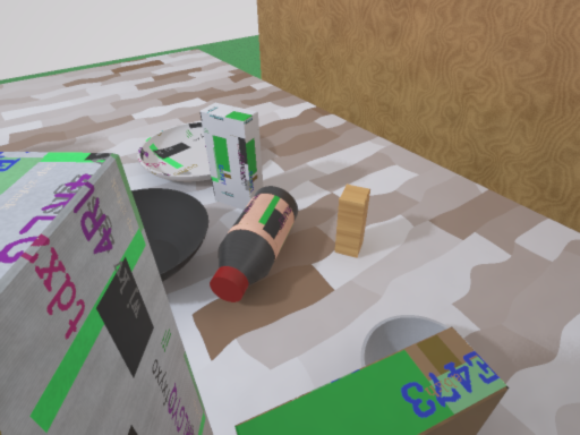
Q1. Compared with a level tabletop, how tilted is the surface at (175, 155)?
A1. Approximately 0°.

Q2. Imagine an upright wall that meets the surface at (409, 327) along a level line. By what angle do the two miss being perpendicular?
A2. Approximately 62°.

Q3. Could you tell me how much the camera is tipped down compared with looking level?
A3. Approximately 38°.

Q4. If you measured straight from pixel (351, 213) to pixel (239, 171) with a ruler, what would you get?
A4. Approximately 5.4 inches.

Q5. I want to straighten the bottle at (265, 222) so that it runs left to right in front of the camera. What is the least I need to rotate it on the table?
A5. Approximately 72°.

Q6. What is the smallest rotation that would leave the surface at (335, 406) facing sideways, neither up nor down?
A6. Approximately 90°.

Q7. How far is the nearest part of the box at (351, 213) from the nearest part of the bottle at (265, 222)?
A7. Approximately 1.8 inches.

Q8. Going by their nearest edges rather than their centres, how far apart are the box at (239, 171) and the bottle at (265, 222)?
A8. Approximately 0.5 inches.

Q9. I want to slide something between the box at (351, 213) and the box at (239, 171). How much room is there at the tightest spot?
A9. Approximately 4.2 inches.

